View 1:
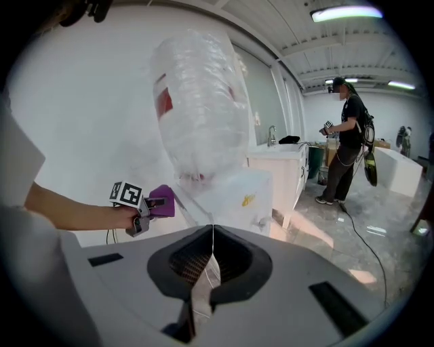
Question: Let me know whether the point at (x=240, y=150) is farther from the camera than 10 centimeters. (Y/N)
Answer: Y

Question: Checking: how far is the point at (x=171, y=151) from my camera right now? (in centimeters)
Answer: 25.6

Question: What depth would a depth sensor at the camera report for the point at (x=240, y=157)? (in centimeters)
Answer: 28.9

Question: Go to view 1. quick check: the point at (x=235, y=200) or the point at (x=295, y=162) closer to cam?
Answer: point at (x=235, y=200)

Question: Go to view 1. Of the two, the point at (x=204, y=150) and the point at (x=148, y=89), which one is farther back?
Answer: point at (x=148, y=89)

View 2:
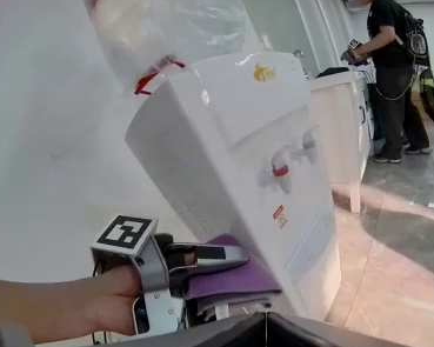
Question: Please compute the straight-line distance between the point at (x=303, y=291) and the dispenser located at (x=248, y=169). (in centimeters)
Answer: 32.9

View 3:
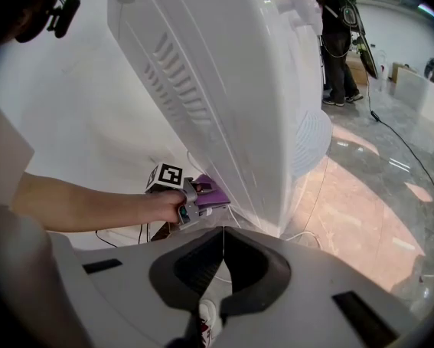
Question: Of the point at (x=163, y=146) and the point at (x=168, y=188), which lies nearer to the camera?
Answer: point at (x=168, y=188)

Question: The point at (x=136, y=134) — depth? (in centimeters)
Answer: 40.9

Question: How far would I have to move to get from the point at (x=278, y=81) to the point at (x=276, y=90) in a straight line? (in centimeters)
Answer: 0.6

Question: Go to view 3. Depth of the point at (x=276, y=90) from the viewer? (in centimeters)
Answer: 6.1

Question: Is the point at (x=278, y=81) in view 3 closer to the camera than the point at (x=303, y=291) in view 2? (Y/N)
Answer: Y

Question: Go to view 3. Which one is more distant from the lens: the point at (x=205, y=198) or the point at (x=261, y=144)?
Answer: point at (x=205, y=198)

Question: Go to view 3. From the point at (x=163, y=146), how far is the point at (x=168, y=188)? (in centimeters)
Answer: 32.8

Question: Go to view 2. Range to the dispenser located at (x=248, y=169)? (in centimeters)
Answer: 27.2

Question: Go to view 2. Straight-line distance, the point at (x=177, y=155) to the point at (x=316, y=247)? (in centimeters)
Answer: 33.3

